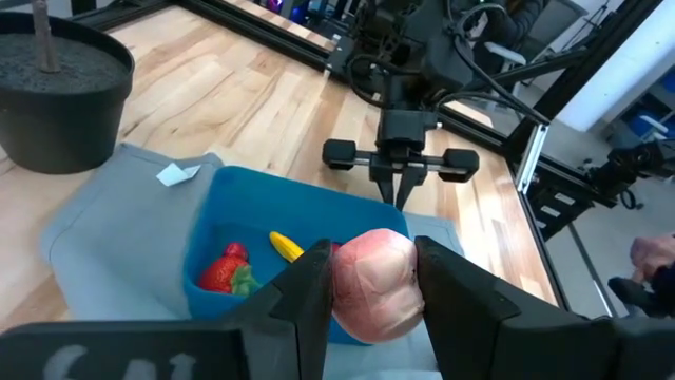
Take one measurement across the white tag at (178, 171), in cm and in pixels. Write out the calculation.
True size ~ 3.8 cm
Edges: (159, 179), (194, 165)
Size in pixels = sqrt((194 - 159)**2 + (179 - 165)**2) = 38 px
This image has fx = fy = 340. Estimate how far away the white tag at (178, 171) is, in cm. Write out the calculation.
Depth = focal length * true size / size in pixels = 340 * 3.8 / 38 = 34.0 cm
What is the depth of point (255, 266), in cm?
32.2
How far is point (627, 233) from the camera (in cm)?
280.8
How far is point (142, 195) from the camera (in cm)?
32.8
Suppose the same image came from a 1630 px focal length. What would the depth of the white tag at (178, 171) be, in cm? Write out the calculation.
Depth = focal length * true size / size in pixels = 1630 * 3.8 / 38 = 163.0 cm
